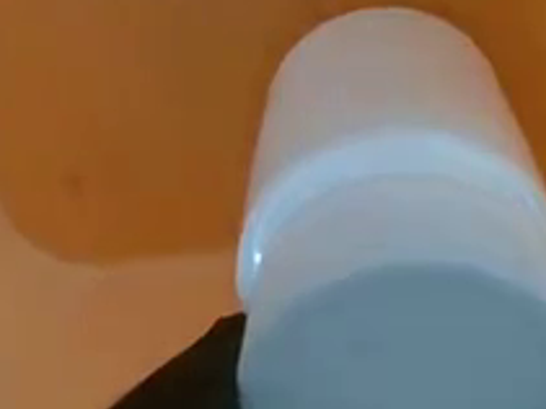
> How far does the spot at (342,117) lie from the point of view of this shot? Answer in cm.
9.6 cm
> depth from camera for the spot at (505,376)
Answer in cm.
7.8 cm
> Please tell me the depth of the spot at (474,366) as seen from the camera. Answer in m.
0.078 m
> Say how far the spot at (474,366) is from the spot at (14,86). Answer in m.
0.102 m
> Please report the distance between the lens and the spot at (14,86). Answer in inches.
5.9 in
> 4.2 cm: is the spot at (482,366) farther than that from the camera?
yes
